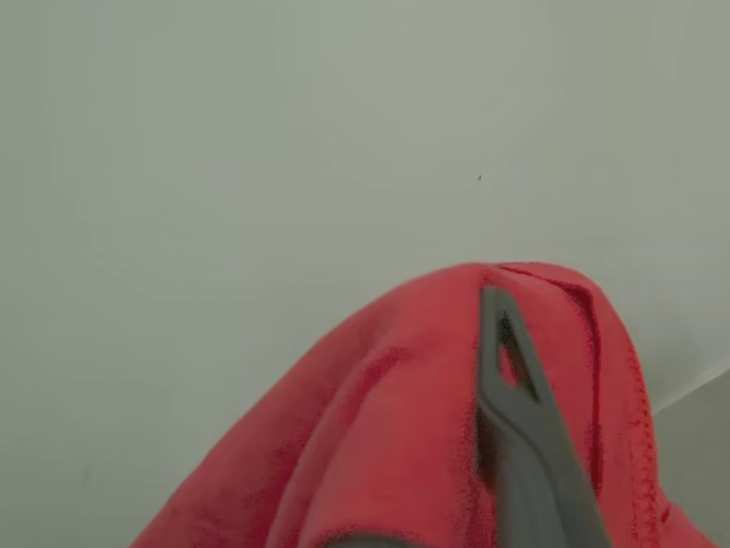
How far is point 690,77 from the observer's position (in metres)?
0.659

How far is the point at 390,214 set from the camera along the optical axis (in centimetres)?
53.3

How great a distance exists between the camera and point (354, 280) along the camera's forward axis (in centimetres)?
54.1

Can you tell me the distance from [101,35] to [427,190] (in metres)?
0.266

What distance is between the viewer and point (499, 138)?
56.0 centimetres

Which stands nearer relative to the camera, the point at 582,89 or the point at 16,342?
the point at 16,342

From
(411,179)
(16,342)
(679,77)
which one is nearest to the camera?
(16,342)

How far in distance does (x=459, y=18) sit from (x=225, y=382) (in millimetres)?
352

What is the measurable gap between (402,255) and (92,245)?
0.241 metres

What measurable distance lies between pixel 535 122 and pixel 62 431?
46.5 cm

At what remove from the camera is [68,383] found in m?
0.462

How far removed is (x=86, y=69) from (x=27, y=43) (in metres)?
0.032

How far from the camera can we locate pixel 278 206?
0.485 meters

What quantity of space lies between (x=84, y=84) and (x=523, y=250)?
1.330 feet

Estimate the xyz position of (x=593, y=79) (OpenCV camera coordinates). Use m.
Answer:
(0.229, -0.198, 0.589)

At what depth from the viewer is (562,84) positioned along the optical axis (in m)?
0.572

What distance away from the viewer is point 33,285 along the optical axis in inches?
16.87

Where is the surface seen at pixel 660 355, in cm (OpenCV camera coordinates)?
(42.6, 11.9, 83.6)

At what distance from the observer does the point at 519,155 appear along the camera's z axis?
1.891ft

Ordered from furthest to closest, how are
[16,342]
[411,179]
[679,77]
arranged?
[679,77] → [411,179] → [16,342]

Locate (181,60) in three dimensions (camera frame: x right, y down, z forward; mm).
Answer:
(-117, -138, 418)

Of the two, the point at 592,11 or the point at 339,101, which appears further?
the point at 592,11

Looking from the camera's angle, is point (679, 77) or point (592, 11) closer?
point (592, 11)
